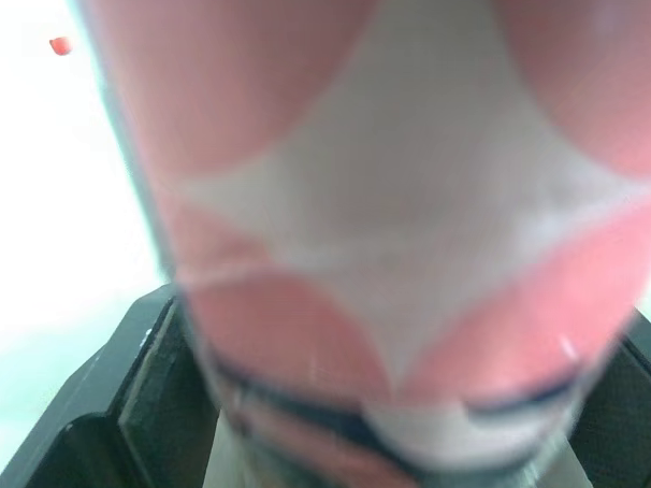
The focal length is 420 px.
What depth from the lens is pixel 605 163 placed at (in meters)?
0.073

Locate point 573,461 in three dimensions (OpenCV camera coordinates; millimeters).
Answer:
(43, 38, 71)

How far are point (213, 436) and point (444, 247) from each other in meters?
0.051

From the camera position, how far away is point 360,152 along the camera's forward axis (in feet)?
0.203

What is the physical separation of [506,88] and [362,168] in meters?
0.024

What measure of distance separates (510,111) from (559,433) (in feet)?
0.178

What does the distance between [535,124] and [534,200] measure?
0.012 meters

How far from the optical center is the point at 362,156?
0.062m

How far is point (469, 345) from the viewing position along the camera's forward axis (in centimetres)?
6.4

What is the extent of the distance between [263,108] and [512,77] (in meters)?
0.037

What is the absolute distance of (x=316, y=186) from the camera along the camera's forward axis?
0.065 metres

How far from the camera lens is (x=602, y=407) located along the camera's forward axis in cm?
6.5

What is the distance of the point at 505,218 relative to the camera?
6.5 centimetres

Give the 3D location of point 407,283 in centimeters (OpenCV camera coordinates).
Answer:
(1.3, 0.6, 6.5)

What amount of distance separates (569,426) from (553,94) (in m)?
0.055

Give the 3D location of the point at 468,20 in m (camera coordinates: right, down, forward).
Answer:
(0.019, -0.030, 0.056)

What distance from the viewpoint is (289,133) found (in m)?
0.065

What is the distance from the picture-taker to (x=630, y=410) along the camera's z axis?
61mm
